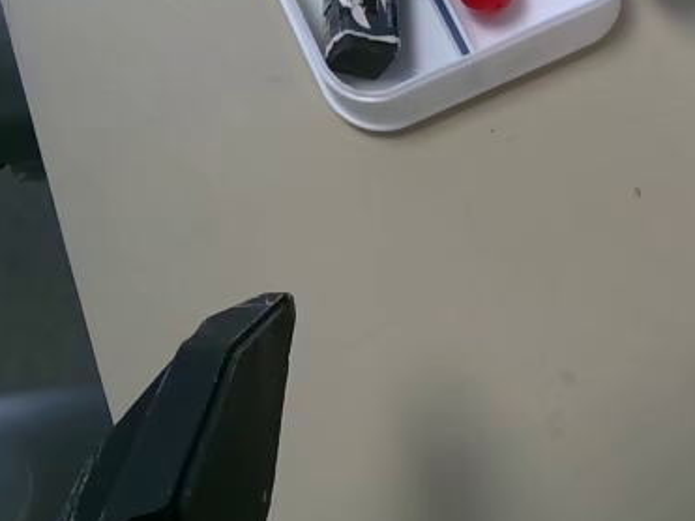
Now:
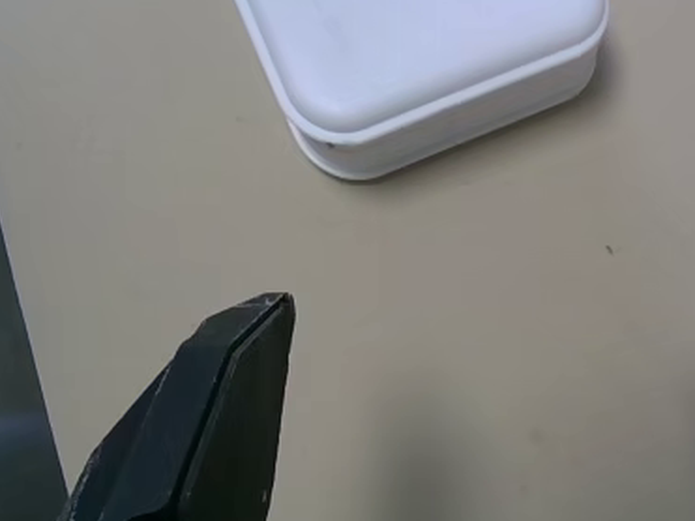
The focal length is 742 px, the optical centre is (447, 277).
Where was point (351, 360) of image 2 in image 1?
[384, 307]
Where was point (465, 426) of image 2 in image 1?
[498, 368]
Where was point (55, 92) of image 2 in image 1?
[96, 63]
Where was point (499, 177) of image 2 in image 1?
[526, 122]
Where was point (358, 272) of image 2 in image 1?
[389, 222]
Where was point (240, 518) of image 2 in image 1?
on the gripper
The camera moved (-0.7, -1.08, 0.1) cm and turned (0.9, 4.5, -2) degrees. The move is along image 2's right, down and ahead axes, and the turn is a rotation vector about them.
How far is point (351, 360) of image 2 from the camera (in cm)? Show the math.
Same point in image 1: (384, 307)
Lens distortion: small
With the camera's turn undone = (384, 307) rotated by (-0.9, -4.5, 2) degrees = (323, 316)
Disparity in y = 316 − 360 = -44 px
Pixels from centre = 316 − 277 = 39 px
Depth = (focal length × move down − pixels from centre × move ahead) ÷ disparity = (742 × (-1.08) − 39 × 0.1) ÷ (-44) = (-801.36 − 3.9) ÷ (-44) = -805.26 ÷ (-44) = 18.3 cm
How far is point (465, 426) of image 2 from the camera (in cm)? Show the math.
Same point in image 1: (498, 368)
Lens distortion: small
With the camera's turn undone = (498, 368) rotated by (-0.9, -4.5, 2) degrees = (436, 380)
Disparity in y = 380 − 426 = -46 px
Pixels from centre = 380 − 277 = 103 px
Depth = (focal length × move down − pixels from centre × move ahead) ÷ disparity = (742 × (-1.08) − 103 × 0.1) ÷ (-46) = (-801.36 − 10.3) ÷ (-46) = -811.66 ÷ (-46) = 17.6 cm
